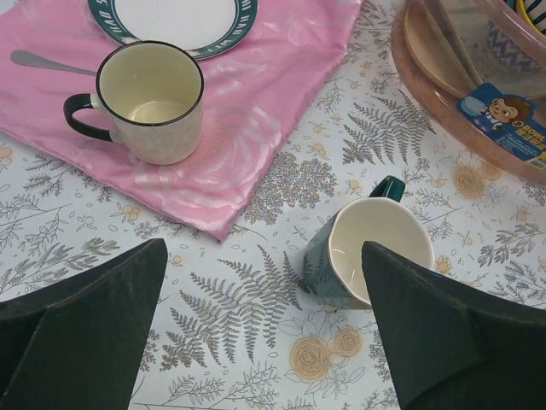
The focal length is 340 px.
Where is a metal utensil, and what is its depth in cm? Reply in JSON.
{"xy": [21, 57], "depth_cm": 36.5}
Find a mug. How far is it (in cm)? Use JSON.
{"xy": [150, 83], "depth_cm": 33.3}
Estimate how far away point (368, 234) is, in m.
0.277
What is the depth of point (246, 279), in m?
0.332
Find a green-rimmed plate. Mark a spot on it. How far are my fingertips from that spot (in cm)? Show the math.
Where the fingertips would meet: pixel (263, 248), depth ≈ 14.9 cm
Green-rimmed plate: pixel (206, 27), depth ≈ 41.1 cm
Ahead = object depth - fingertip depth = 41.1 - 14.9 = 26.2 cm
Right of the fingertips ≈ -7.3 cm
Down from the fingertips ≈ -24.1 cm
Straight-line distance = √(ahead² + right² + down²) = √(26.2² + (-7.3)² + (-24.1)²) = 36.3 cm
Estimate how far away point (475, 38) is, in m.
0.379
